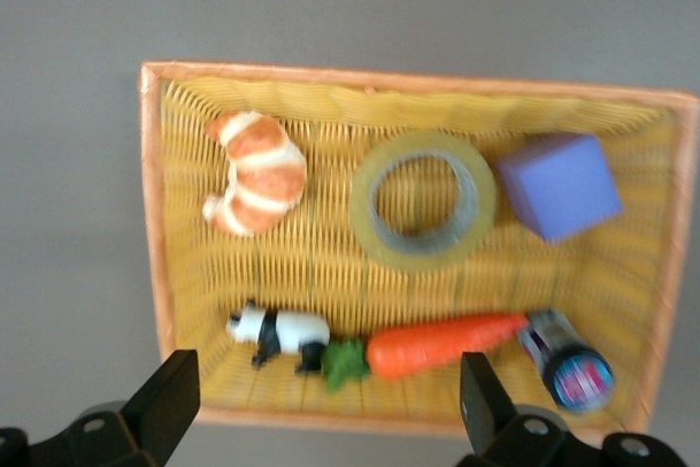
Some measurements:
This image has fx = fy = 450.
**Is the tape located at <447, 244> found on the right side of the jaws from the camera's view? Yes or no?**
Yes.

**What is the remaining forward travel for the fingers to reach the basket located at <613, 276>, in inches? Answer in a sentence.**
The remaining forward travel before the fingers are even with the basket located at <613, 276> is 8.3 in.

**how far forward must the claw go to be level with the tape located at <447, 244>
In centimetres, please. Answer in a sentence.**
The along-axis distance from the fingertips to the tape located at <447, 244> works out to 19.1 cm.

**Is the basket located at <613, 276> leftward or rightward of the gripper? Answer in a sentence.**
From the hand's current position, the basket located at <613, 276> is to the right.

